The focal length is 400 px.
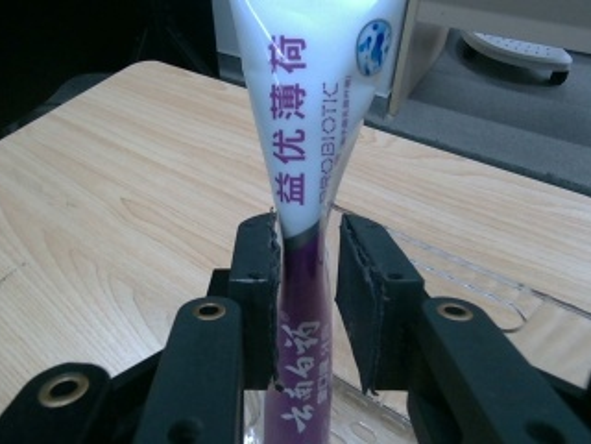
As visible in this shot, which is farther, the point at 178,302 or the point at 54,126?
the point at 54,126

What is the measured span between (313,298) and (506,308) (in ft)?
0.65

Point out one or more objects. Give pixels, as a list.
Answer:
- clear glass cup (475,285)

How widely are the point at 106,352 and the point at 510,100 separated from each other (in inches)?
64.99

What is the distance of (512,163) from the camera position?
1273 mm

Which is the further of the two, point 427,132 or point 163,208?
point 427,132

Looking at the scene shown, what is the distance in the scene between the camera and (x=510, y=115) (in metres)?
1.44

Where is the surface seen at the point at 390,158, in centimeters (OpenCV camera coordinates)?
(7.9, -5.3, 33.9)

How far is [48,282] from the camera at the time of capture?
25.2cm

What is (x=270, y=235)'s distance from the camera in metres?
0.09

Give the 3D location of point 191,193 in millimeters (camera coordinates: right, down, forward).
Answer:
(-82, -22, 309)

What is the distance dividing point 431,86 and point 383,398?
5.180ft

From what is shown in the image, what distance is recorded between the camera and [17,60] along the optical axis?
1.21m

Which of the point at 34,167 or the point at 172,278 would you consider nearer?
the point at 172,278

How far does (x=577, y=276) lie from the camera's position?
0.855ft

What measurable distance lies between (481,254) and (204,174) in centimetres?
21.2

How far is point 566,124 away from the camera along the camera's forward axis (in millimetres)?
1409

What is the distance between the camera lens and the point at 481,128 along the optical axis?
4.577 feet
